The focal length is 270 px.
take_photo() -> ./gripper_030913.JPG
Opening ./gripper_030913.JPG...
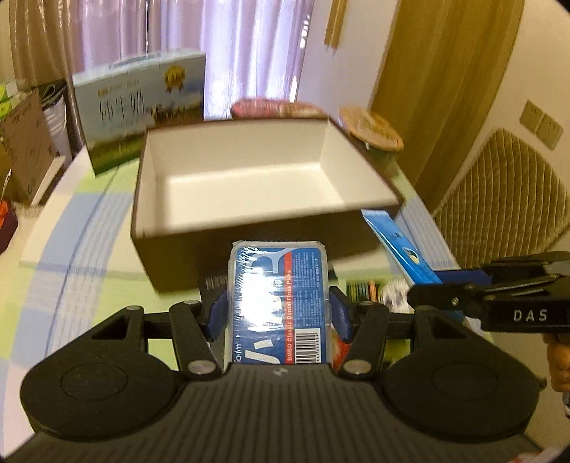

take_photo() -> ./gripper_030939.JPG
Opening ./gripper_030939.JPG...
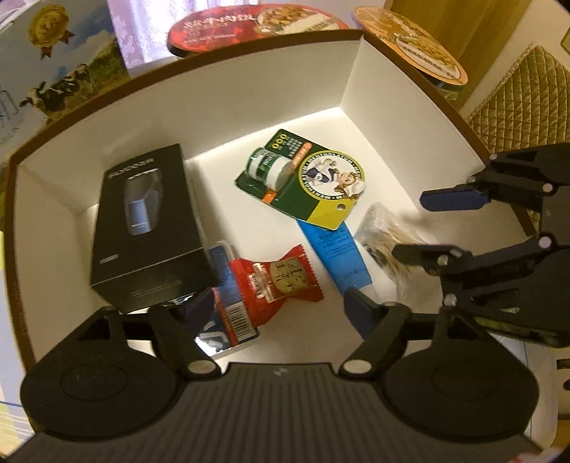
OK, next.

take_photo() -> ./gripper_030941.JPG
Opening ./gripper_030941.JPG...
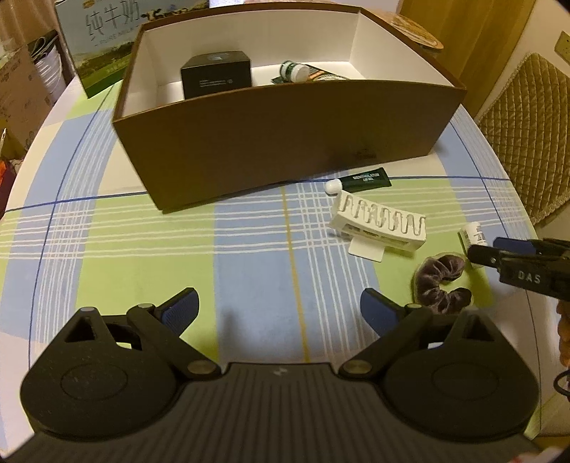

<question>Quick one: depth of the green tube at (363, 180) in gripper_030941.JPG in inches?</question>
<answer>approximately 10.9 inches</answer>
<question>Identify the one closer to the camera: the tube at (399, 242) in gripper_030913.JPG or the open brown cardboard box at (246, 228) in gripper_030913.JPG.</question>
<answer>the tube</answer>
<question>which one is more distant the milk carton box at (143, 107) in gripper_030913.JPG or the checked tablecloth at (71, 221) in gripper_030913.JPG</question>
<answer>the milk carton box</answer>
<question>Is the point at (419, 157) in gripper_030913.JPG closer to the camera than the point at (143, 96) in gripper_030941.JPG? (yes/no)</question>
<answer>no</answer>
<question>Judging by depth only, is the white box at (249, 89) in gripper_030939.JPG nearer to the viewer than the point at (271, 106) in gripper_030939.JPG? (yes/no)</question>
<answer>yes</answer>
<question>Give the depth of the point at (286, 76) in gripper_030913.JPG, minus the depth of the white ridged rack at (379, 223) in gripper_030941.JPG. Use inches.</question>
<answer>42.8 inches</answer>
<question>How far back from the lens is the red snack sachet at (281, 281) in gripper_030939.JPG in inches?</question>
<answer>approximately 7.7 inches</answer>
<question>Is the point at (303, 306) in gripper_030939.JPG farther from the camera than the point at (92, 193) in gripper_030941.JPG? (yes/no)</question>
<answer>no</answer>
